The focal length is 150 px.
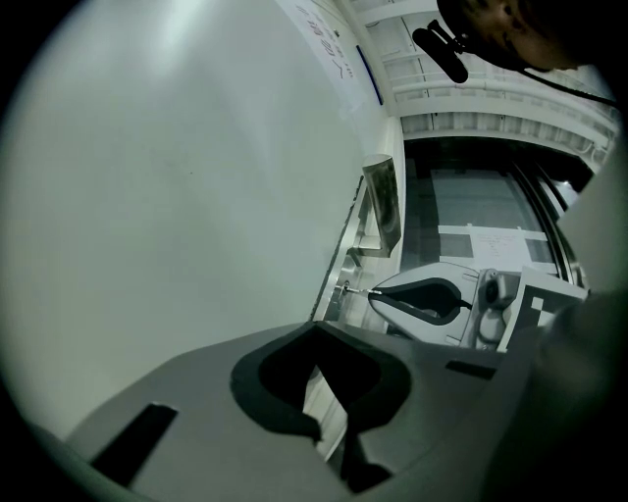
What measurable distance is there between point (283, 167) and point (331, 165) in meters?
0.082

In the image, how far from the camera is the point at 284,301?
12.0 cm

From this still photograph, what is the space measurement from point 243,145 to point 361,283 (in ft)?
0.747

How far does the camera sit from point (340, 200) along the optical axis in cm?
18.8

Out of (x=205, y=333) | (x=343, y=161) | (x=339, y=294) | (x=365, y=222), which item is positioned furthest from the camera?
(x=365, y=222)

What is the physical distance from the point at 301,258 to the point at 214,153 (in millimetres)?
105

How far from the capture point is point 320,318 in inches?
5.87

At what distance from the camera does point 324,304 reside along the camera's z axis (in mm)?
155

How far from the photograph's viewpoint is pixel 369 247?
18.8 centimetres

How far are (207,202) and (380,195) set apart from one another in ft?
0.422

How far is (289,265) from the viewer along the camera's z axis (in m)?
0.124

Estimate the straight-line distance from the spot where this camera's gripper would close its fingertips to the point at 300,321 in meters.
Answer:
0.041

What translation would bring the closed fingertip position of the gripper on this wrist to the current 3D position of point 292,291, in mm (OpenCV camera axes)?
(-27, -15, 19)

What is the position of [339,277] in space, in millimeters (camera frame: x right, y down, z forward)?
(28, 34, 170)

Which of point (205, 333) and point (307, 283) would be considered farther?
point (307, 283)

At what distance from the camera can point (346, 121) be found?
19.7 cm

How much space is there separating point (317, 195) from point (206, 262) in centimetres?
11.8

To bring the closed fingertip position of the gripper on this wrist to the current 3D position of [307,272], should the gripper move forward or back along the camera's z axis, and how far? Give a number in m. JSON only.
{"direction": "forward", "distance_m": 0.034}

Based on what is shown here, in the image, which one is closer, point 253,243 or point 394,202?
point 253,243

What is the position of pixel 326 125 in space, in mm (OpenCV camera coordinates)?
(14, -154, 153)

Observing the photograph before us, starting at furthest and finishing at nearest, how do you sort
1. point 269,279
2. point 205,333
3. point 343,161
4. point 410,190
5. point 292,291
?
point 410,190, point 343,161, point 292,291, point 269,279, point 205,333

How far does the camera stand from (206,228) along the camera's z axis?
0.230ft

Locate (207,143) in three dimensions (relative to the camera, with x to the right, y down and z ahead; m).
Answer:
(-0.061, -0.060, 0.062)

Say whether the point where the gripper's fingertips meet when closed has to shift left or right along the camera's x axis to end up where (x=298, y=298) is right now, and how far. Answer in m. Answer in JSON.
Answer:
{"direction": "left", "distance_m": 0.023}

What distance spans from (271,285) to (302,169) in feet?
0.351

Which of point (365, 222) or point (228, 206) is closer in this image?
point (228, 206)

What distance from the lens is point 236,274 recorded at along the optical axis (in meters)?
0.086
